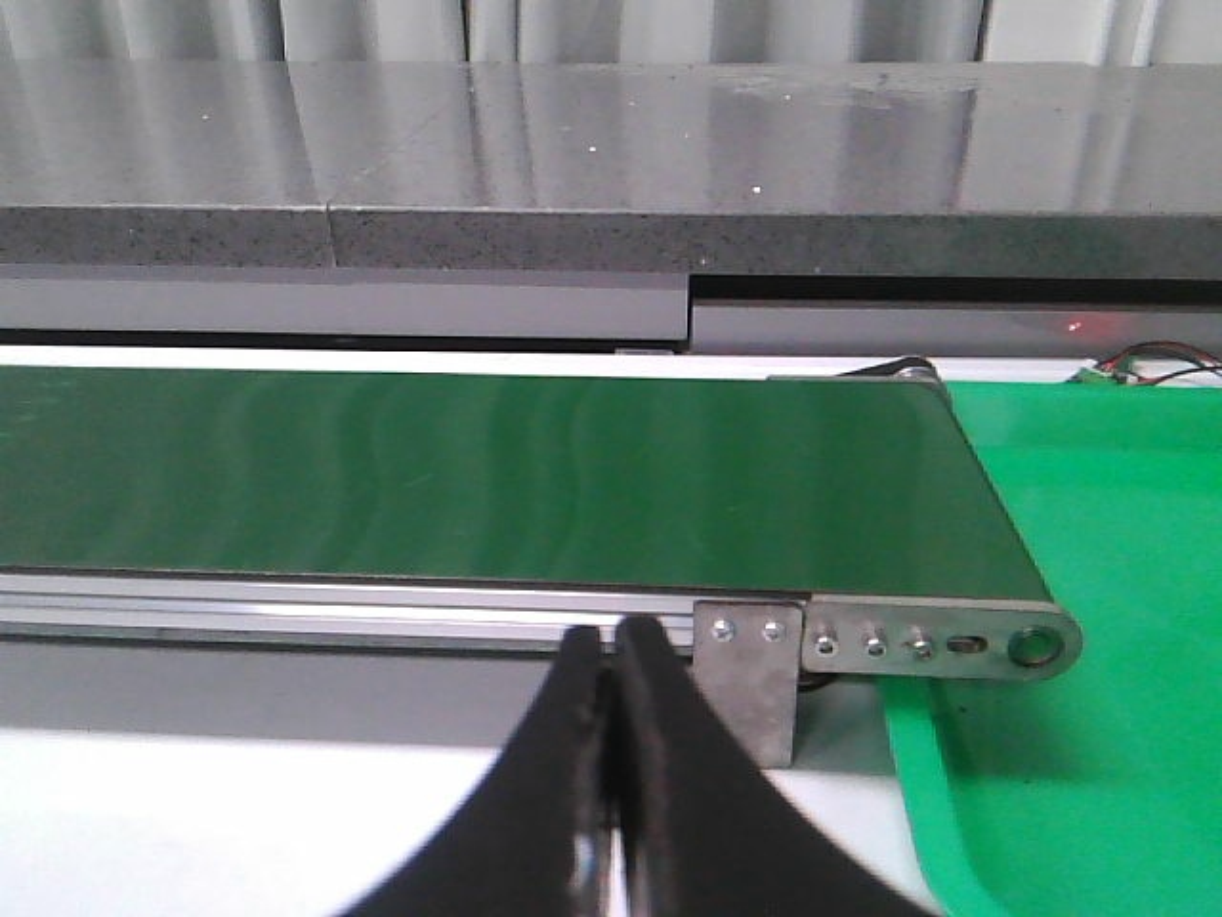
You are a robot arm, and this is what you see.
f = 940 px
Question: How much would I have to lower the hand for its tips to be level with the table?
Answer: The drop is 17.5 cm.

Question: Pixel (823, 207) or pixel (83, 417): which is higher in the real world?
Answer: It's pixel (823, 207).

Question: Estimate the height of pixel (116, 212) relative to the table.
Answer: It's 9.2 cm up.

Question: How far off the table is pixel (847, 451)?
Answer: Its height is 7.0 cm.

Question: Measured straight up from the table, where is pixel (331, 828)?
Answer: Its height is 0.0 cm.

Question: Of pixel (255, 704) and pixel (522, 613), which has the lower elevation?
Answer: Pixel (255, 704) is lower.

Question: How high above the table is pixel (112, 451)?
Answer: It's 7.0 cm up.

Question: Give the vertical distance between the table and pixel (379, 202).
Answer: It's 9.6 cm up.

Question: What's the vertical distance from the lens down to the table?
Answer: The camera is at 26.1 cm.

